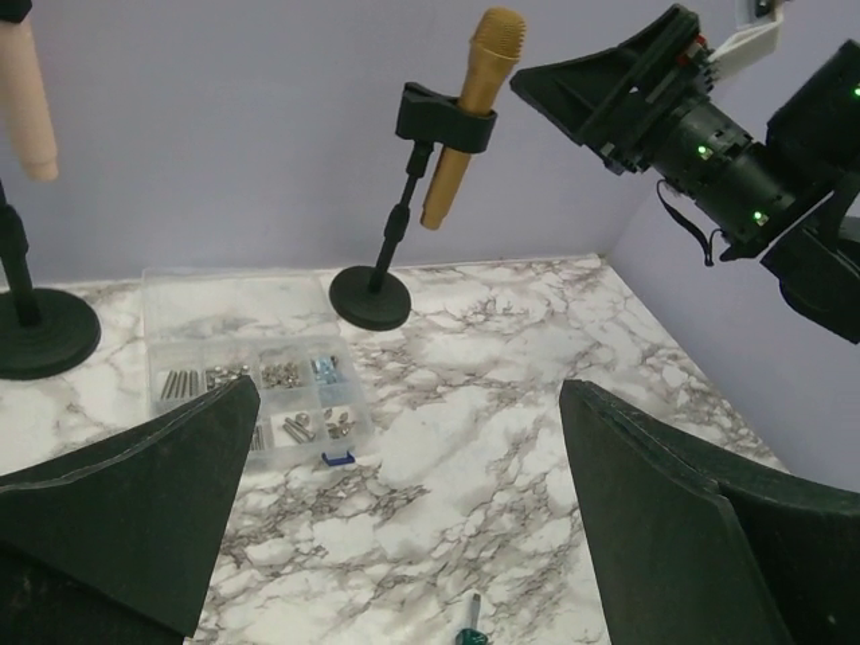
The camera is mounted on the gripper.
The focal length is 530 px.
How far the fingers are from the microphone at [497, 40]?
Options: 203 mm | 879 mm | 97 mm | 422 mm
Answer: 422 mm
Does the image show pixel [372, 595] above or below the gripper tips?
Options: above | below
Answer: below
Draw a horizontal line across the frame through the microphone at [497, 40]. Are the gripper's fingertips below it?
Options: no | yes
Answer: yes
